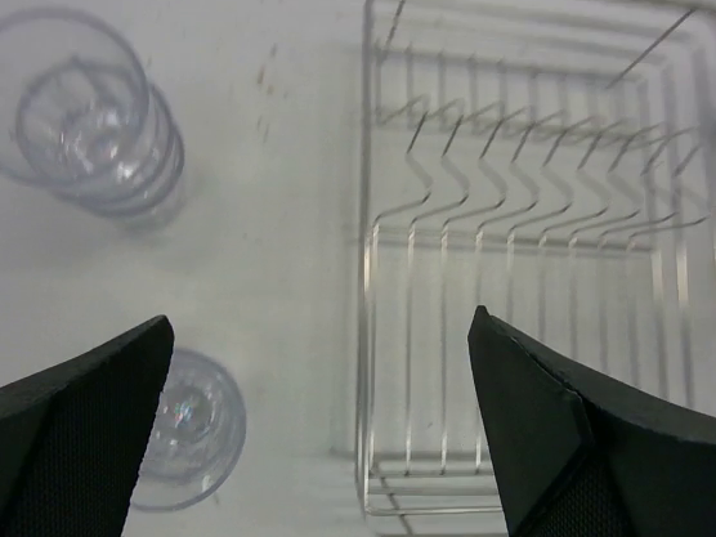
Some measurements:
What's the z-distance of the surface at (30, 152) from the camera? Approx. 39.0 cm
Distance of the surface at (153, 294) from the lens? Approx. 39.7 cm
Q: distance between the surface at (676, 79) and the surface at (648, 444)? Approx. 58.3 cm
